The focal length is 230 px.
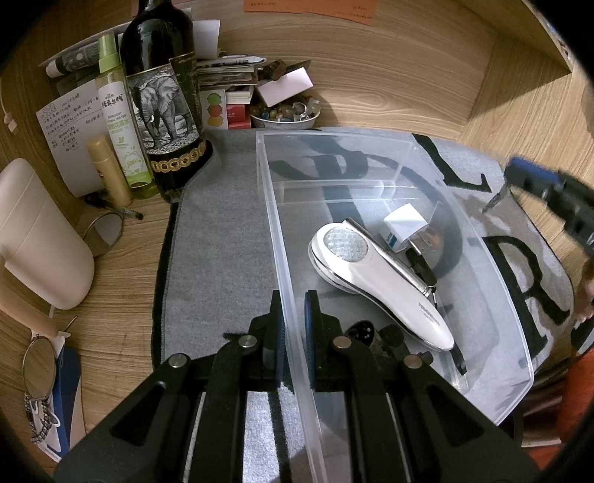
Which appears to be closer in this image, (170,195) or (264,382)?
(264,382)

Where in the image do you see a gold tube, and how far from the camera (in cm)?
(110,171), 18.8 cm

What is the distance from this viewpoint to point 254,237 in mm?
207

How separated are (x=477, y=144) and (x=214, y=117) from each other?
56.6 centimetres

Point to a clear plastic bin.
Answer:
(271, 193)

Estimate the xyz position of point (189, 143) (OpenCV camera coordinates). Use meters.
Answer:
(-0.105, -0.094, 0.189)

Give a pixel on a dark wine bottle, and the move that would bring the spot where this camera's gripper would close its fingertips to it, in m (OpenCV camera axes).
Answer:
[163, 112], offset (-0.115, -0.145, 0.017)

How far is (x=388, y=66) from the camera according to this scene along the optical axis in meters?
0.301

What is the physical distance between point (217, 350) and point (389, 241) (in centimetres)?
17.4

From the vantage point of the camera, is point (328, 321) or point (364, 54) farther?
point (364, 54)

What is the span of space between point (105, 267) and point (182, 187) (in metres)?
0.128

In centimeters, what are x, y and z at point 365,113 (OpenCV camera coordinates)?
(13.2, -24.7, 38.2)

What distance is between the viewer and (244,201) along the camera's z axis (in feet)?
0.754

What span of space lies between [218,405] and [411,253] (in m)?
0.206

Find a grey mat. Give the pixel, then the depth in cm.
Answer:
[219, 238], 20.3 cm

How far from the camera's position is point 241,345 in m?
0.076

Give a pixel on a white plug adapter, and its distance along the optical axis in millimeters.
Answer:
(405, 227), 189 millimeters

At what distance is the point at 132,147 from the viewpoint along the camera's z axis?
7.31 inches

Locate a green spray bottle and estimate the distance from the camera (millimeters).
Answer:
(119, 123), 156 millimeters

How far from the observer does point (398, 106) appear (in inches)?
14.74

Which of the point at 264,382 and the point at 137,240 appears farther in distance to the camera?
the point at 137,240

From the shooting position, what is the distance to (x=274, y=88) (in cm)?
25.7

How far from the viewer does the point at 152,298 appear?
171 mm
